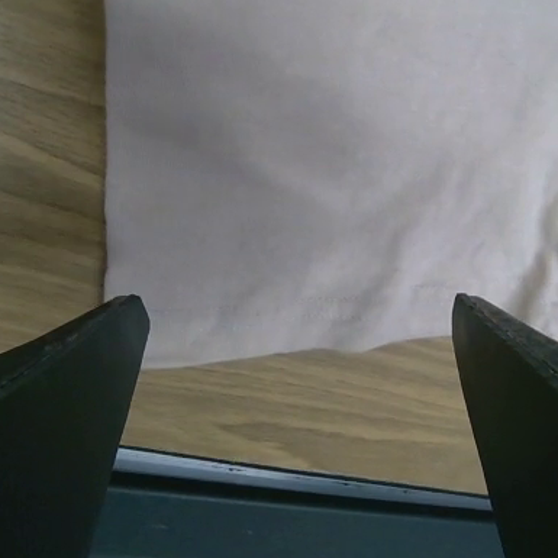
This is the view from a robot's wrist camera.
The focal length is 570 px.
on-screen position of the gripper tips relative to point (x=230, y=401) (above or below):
above
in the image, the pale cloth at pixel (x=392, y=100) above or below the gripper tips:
above
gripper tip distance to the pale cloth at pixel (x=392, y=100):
6.9 cm
